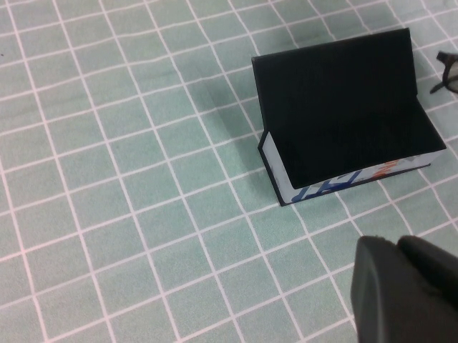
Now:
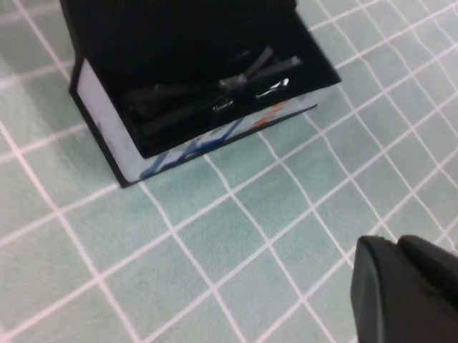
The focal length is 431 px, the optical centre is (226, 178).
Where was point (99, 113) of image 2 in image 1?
[273, 161]
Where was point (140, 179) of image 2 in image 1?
[292, 202]
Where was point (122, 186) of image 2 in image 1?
[281, 205]
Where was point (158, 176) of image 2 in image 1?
[303, 202]
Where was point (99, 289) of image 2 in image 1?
[263, 260]
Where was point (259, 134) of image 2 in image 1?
[378, 182]
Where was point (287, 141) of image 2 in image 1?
[400, 189]
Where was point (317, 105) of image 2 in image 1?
[430, 164]
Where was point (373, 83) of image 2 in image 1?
out of view
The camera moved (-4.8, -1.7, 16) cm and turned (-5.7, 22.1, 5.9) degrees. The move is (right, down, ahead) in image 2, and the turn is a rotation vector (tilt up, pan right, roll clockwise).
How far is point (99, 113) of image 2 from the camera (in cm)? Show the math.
Match in image 1: (273, 161)
Lens distortion: small
Corrected for the turn = (273, 161) rotated by (5.7, -22.1, -5.9) degrees = (99, 120)
Disparity in y = 120 - 113 = 7 px, too small to triangulate
Estimated depth ≈ 23.5 cm
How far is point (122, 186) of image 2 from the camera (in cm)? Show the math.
Match in image 1: (281, 205)
Lens distortion: small
Corrected for the turn = (281, 205) rotated by (5.7, -22.1, -5.9) degrees = (112, 165)
Disparity in y = 165 - 186 = -21 px
Pixels from centre = 165 - 178 = -13 px
Depth = (focal length · move down - pixels from centre · move ahead) / disparity = (431 · (-1.7) - (-13) · 16) / (-21) = (-732.7 - (-208)) / (-21) = -524.7 / (-21) = 25.0 cm
